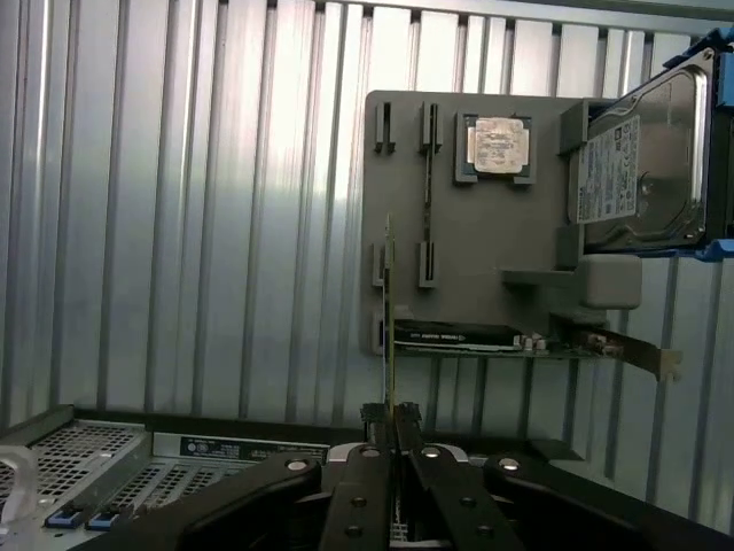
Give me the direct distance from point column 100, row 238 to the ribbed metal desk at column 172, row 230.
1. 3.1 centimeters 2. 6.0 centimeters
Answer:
2
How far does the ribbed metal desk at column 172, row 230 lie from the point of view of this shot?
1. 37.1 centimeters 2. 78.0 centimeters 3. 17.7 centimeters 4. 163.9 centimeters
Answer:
1
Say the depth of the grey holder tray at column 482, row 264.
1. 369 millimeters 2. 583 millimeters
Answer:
1
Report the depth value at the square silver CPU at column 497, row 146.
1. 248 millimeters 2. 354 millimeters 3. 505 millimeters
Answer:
2
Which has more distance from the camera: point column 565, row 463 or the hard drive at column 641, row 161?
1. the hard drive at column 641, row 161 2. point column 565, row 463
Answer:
2
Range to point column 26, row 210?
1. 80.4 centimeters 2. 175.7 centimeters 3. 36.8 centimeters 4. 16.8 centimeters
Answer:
3
